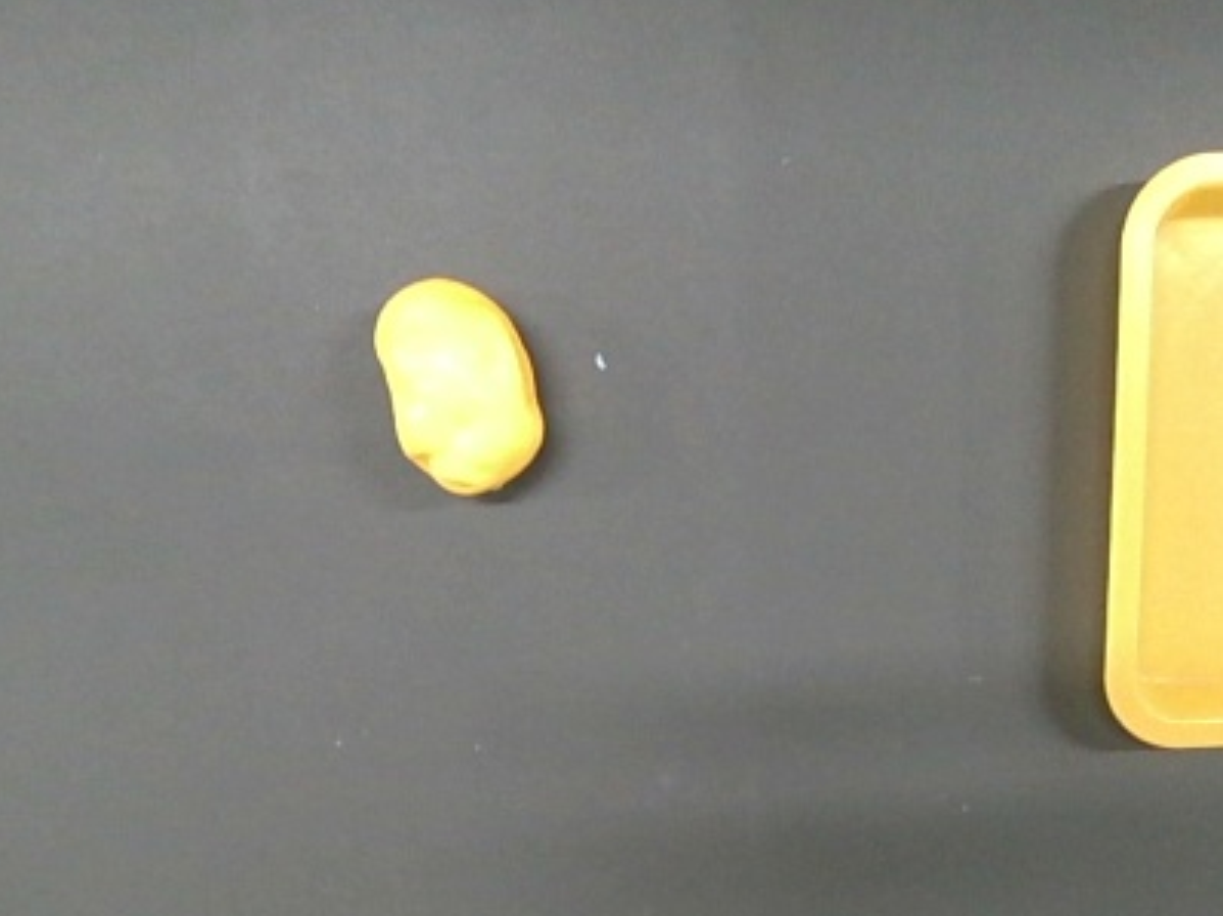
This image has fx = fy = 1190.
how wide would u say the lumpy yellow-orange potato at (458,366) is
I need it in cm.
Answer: 6.0 centimeters
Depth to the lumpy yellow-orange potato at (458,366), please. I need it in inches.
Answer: 19.4 inches
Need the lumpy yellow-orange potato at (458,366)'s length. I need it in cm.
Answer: 9.1 centimeters
